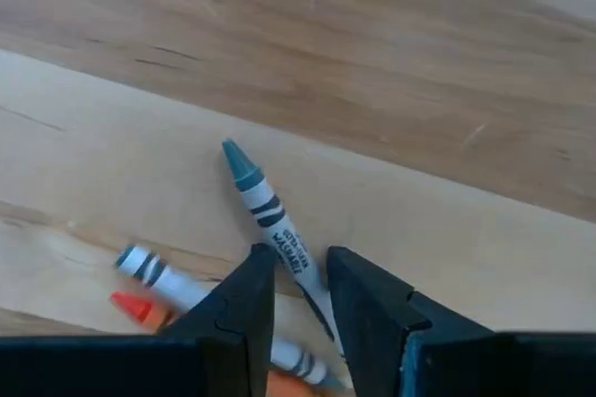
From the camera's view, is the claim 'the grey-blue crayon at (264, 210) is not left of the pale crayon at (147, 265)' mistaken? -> no
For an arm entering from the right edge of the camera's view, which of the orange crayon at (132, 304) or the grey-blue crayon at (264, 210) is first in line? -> the grey-blue crayon
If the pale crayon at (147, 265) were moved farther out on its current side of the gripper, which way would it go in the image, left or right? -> left
